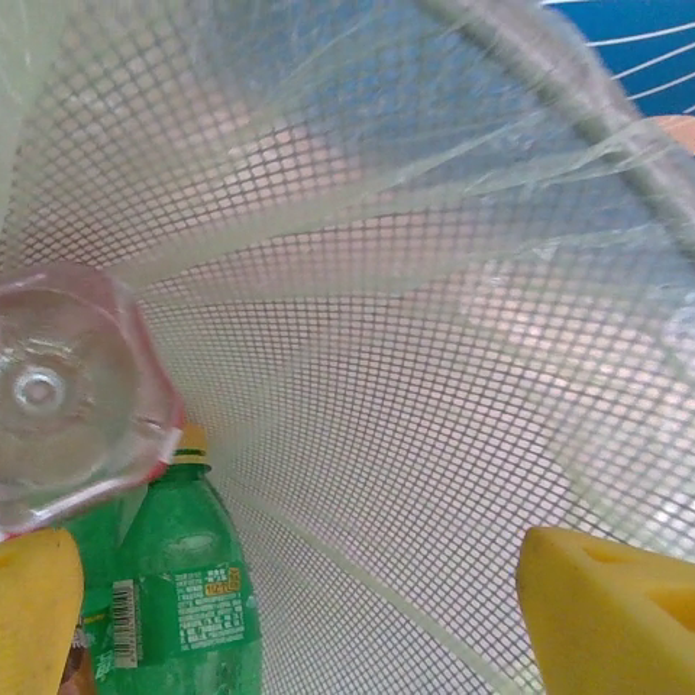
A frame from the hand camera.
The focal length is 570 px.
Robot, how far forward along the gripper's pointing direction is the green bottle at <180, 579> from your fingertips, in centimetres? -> Looks like 8.9 centimetres.
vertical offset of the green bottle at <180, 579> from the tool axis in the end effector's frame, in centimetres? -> Move 10.4 centimetres down.
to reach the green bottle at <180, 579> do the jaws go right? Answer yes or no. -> No
